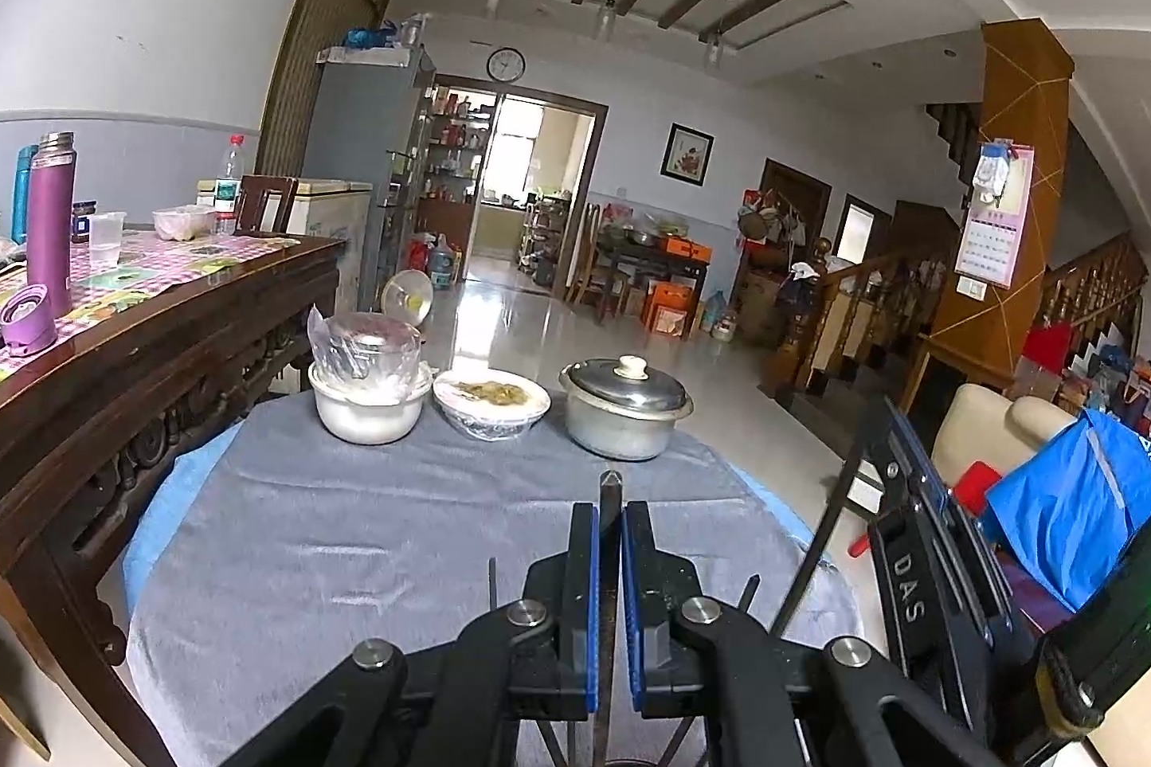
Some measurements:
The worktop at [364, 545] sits 441 millimetres from the camera.
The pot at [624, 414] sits 712 millimetres from the camera.
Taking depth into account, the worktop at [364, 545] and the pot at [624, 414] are 406 millimetres apart.
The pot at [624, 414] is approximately 202 millimetres in width.
